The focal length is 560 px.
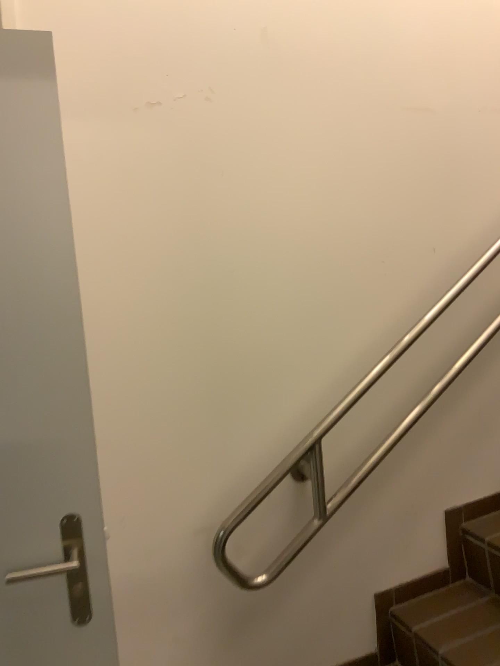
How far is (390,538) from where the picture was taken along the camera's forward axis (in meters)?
1.62

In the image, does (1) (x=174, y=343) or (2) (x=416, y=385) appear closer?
(1) (x=174, y=343)

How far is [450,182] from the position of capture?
163cm

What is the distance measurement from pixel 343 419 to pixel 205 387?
0.41 meters

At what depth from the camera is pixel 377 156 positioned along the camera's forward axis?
4.99 ft

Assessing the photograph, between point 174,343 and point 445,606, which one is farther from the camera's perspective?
point 445,606

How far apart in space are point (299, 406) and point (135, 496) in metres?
0.47

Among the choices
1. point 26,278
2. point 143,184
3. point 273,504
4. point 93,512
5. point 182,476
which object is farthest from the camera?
point 273,504

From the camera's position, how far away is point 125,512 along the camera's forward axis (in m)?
1.31

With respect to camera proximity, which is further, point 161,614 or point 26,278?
point 161,614

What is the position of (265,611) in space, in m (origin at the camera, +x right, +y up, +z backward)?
(0.04, -0.75, -1.47)

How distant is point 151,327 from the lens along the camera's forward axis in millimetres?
1305

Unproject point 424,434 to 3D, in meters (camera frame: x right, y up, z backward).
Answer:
(0.52, -0.32, -1.65)

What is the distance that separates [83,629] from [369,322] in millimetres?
1007

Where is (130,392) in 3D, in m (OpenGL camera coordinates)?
(-0.28, -0.16, -1.30)

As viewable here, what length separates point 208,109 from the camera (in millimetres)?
1327

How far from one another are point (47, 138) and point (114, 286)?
358 mm

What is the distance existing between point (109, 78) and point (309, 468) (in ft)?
3.43

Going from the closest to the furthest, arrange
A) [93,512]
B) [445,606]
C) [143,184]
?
[93,512]
[143,184]
[445,606]

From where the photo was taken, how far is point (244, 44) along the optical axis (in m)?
1.35

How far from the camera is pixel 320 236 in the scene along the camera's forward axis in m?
1.47

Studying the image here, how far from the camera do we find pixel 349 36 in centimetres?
147

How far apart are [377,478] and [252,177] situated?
906mm
